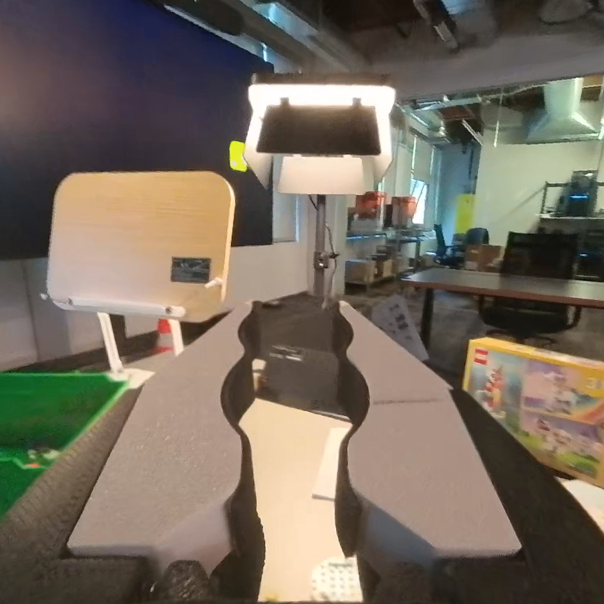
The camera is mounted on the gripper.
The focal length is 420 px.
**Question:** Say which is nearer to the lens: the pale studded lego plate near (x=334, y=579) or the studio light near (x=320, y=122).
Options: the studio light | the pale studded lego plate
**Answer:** the pale studded lego plate

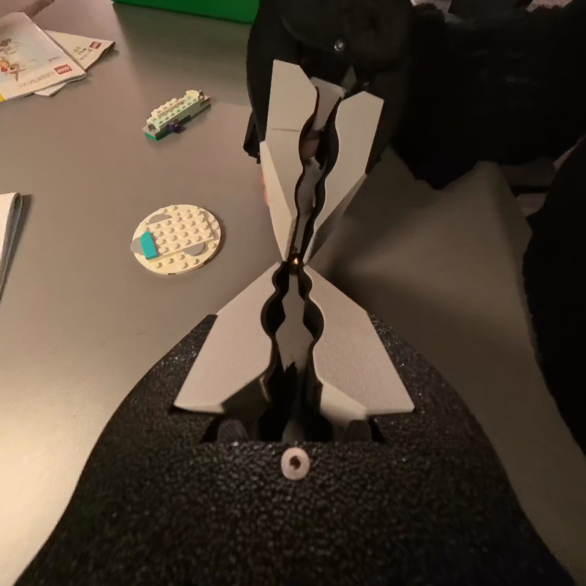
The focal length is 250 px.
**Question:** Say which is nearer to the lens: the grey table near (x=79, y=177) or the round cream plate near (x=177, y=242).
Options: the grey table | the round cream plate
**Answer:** the round cream plate

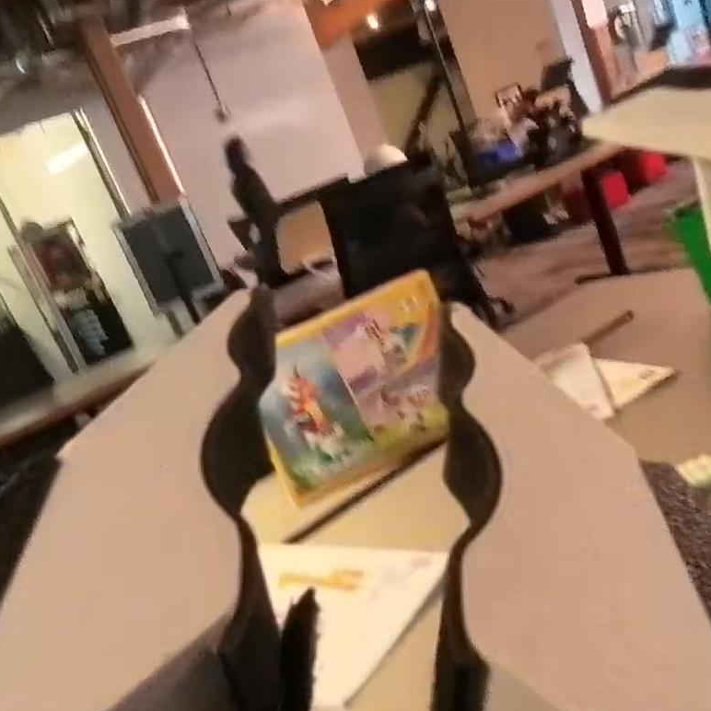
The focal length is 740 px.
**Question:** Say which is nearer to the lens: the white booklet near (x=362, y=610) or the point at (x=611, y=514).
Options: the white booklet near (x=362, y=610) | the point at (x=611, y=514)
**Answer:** the point at (x=611, y=514)

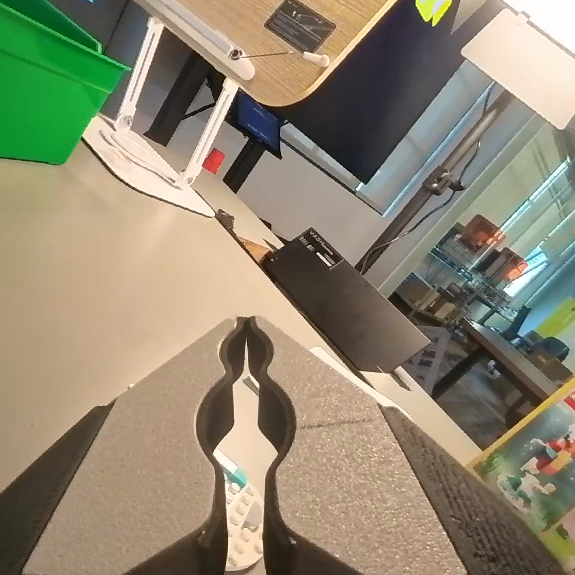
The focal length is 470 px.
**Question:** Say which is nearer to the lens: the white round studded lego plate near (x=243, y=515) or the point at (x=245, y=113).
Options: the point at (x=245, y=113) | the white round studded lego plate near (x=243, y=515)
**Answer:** the white round studded lego plate near (x=243, y=515)

